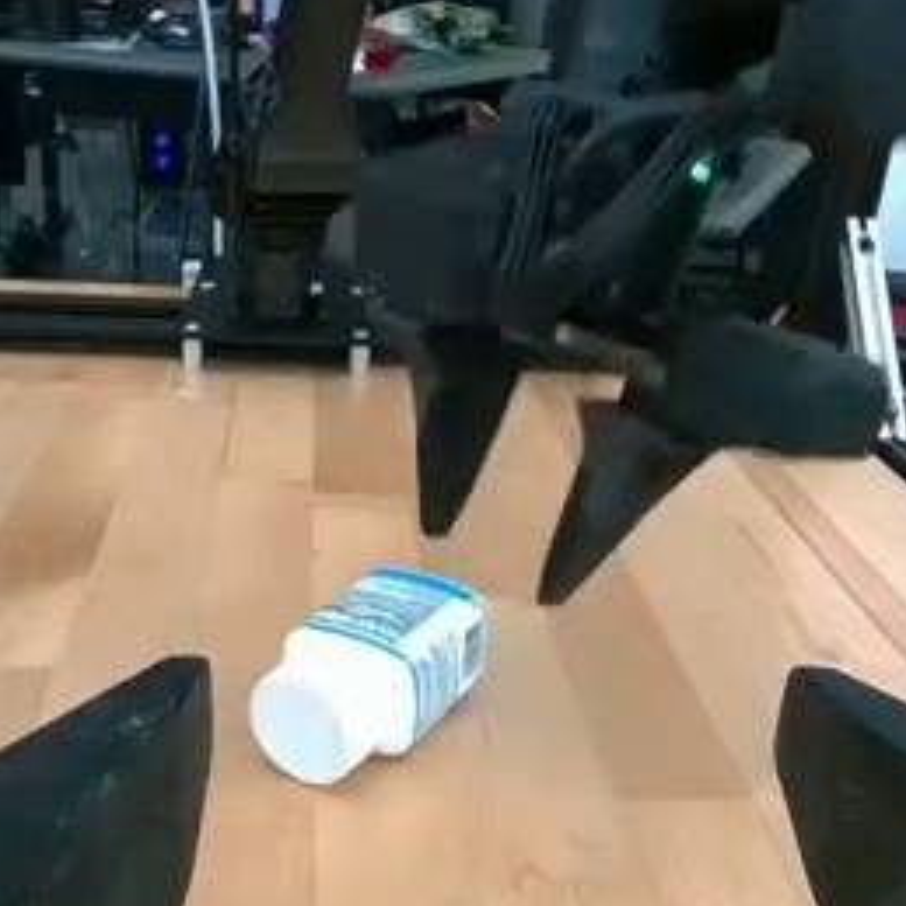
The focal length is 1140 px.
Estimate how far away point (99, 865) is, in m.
0.079
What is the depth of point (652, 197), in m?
0.298
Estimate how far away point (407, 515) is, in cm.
52.0
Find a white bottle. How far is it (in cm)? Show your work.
Location: (383, 659)
Endpoints: (277, 766), (457, 586)
Apparent size = sqrt((457 - 277)**2 + (766 - 586)**2) = 255 px
Real size ~ 8.1 cm
Distance = focal length * real size / apparent size = 1140 * 8.1 / 255 = 36.2 cm
